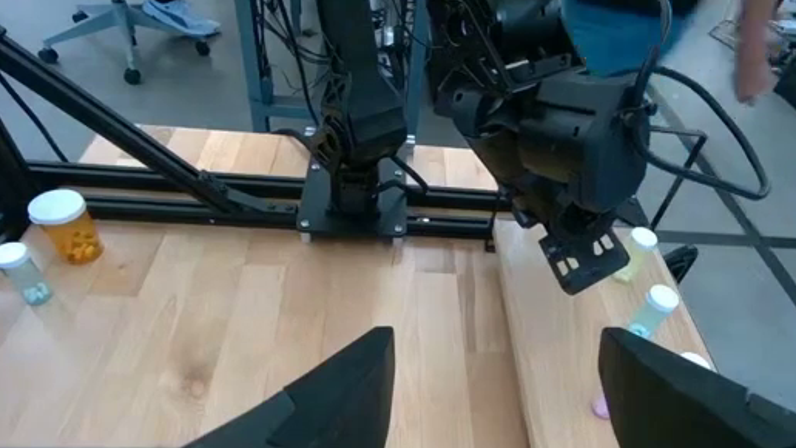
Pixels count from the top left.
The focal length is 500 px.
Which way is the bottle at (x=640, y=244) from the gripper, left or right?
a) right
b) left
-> a
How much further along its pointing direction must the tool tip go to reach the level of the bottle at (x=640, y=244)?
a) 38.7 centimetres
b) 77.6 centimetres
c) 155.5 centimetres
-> a
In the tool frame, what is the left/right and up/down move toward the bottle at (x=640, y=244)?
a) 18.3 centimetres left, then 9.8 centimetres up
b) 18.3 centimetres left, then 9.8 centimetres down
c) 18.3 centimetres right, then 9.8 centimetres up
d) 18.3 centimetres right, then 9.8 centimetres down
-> d
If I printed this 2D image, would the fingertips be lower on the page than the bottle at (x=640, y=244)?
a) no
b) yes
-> b
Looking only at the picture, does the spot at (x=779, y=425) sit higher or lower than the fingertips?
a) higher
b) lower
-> b
